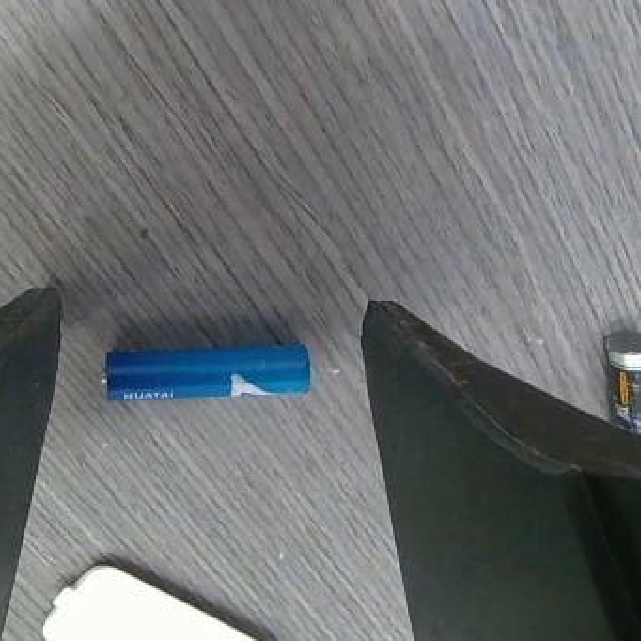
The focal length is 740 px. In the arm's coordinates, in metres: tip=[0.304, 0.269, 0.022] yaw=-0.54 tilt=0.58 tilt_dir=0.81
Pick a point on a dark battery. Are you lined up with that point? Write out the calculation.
Dark battery: pixel (630, 352)
Spot straight below the gripper: (205, 296)
Error right in the picture ≈ 0.095 m
Error up in the picture ≈ -0.015 m
Picture right, in the arm's axes = (cos(yaw), sin(yaw)) = (cos(-0.54), sin(-0.54)) = (0.858, -0.514)
Picture up, in the arm's axes = (-sin(yaw), cos(yaw)) = (0.514, 0.858)
Move = error right * picture right + error up * picture up = 0.095 * (0.858, -0.514) + (-0.015) * (0.514, 0.858) = (0.074, -0.062) m
Goal = tip + move = (0.304, 0.269) + (0.074, -0.062) = (0.378, 0.207) m
Length of the move = sqrt(0.074^2 + (-0.062)^2) = 0.097 m
Lined up (within 0.02 m)? 0.097 >= 0.02, so no
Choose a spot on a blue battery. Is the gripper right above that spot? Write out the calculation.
Blue battery: pixel (260, 369)
Spot straight below the gripper: (205, 296)
Error right in the picture ≈ 0.010 m
Error up in the picture ≈ -0.014 m
Picture right, in the arm's axes = (cos(yaw), sin(yaw)) = (cos(-0.54), sin(-0.54)) = (0.858, -0.514)
Picture up, in the arm's axes = (-sin(yaw), cos(yaw)) = (0.514, 0.858)
Move = error right * picture right + error up * picture up = 0.010 * (0.858, -0.514) + (-0.014) * (0.514, 0.858) = (0.001, -0.017) m
Goal = tip + move = (0.304, 0.269) + (0.001, -0.017) = (0.305, 0.252) m
Length of the move = sqrt(0.001^2 + (-0.017)^2) = 0.017 m
Lined up (within 0.02 m)? 0.017 < 0.02, so yes
